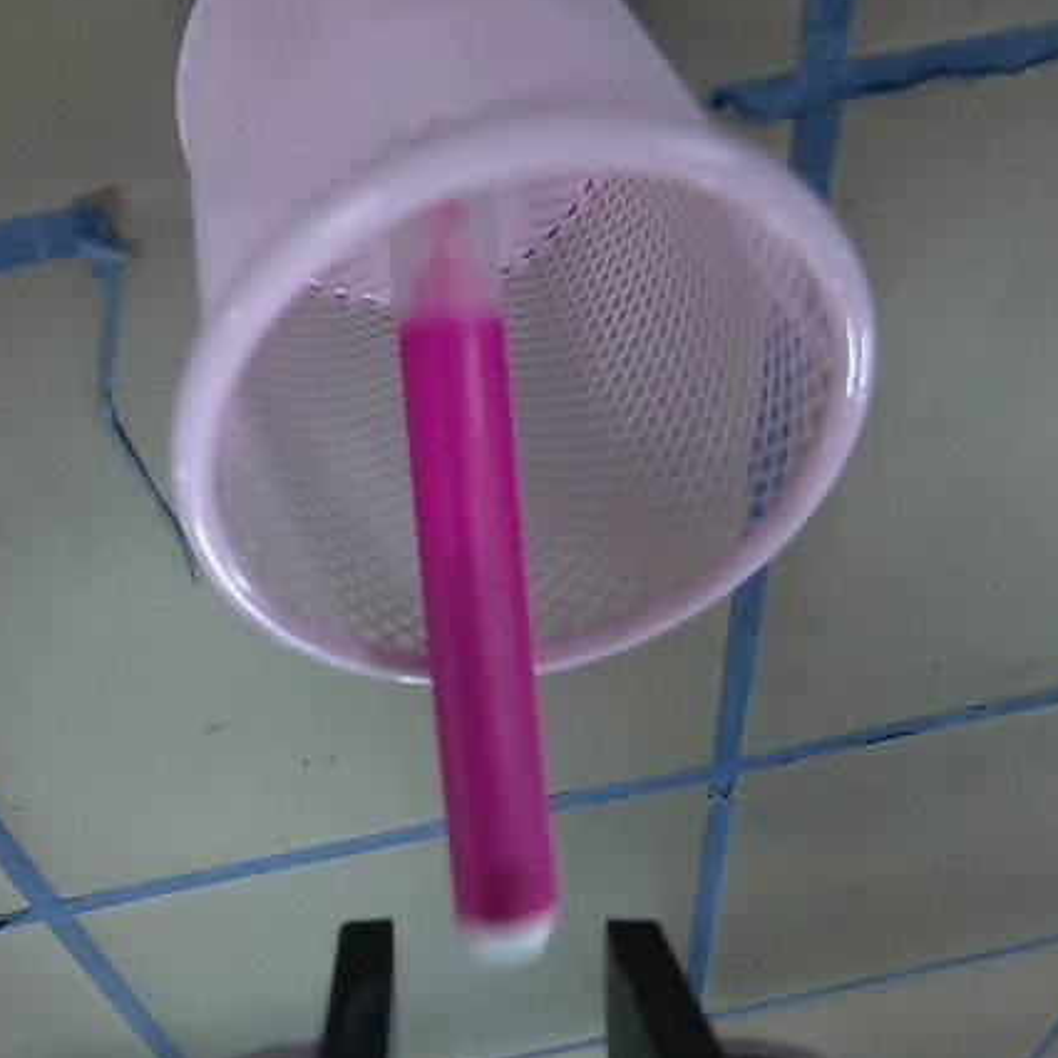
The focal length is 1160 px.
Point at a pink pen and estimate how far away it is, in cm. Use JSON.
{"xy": [473, 577], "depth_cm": 13.4}
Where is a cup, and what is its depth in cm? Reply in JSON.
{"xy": [361, 157], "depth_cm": 12.2}
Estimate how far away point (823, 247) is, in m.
0.132
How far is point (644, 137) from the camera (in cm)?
12.1
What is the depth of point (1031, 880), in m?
0.524
